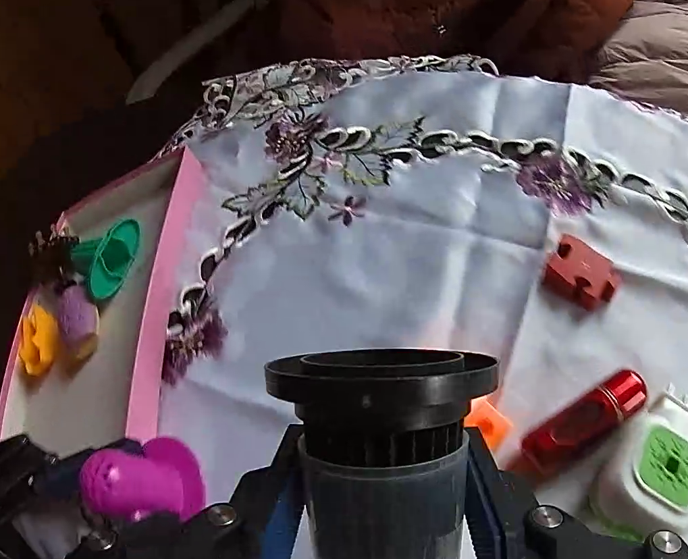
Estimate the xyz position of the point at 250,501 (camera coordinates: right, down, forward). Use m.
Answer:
(-0.021, 0.048, 0.080)

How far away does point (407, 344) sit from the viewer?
0.23 m

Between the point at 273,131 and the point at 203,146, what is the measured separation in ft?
0.27

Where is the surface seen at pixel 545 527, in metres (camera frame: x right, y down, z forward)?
(0.040, 0.049, 0.064)

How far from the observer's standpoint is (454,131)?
1.038 ft

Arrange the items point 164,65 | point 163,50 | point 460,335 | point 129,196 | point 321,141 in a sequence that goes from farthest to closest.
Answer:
point 163,50, point 164,65, point 129,196, point 321,141, point 460,335

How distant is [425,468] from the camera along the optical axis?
3.10 inches

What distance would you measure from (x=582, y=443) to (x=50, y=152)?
0.92 m

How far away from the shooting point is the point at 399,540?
77 mm

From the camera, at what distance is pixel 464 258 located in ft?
0.82

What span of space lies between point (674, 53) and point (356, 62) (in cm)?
40.1

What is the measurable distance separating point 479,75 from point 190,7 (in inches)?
54.71

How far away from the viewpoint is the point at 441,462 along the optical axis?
81mm

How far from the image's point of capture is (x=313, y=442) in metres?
0.09

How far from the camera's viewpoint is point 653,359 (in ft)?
0.60

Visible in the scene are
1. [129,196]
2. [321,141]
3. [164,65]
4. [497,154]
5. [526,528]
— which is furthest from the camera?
[164,65]

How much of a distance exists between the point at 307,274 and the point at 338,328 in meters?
0.05

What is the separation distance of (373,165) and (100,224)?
11.68 inches

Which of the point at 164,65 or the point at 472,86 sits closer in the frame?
the point at 472,86

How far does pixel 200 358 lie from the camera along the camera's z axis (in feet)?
0.83

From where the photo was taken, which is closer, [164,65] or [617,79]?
[617,79]

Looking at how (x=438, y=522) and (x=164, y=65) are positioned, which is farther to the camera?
(x=164, y=65)

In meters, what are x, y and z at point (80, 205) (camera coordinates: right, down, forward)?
(-0.292, -0.089, 0.388)
